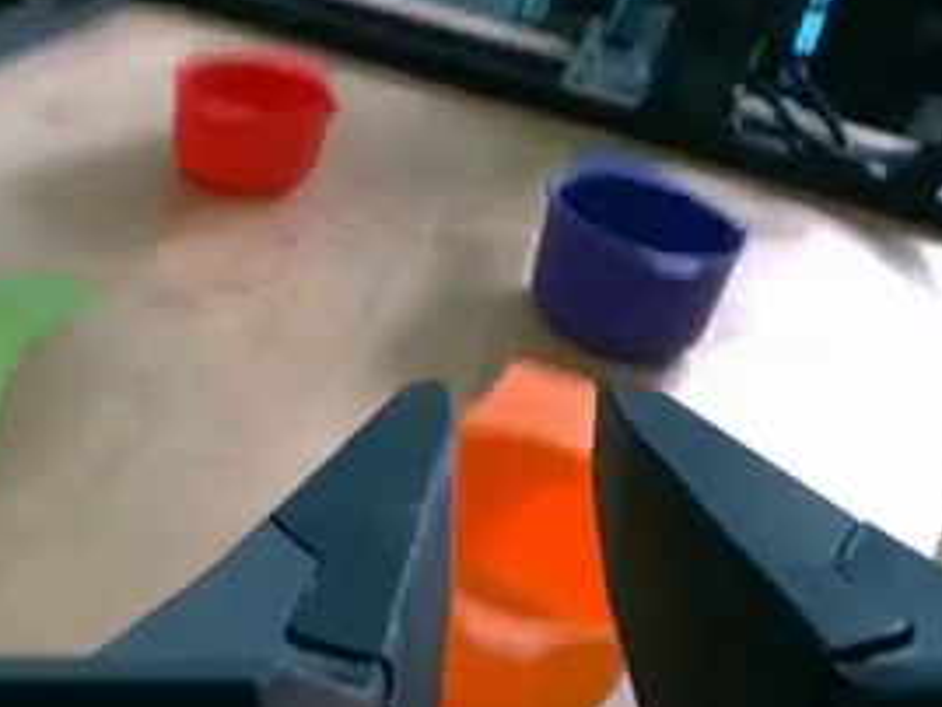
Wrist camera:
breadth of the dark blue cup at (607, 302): 75 mm.
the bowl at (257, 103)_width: 69 mm.
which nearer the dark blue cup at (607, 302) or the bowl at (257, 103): The dark blue cup.
